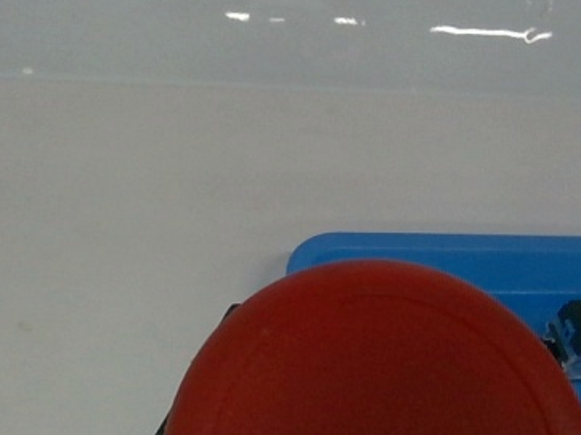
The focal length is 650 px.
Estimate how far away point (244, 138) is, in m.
0.507
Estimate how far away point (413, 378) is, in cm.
6.3
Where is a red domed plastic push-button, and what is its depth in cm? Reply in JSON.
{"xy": [371, 408], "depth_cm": 6.7}
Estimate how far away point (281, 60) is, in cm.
56.6
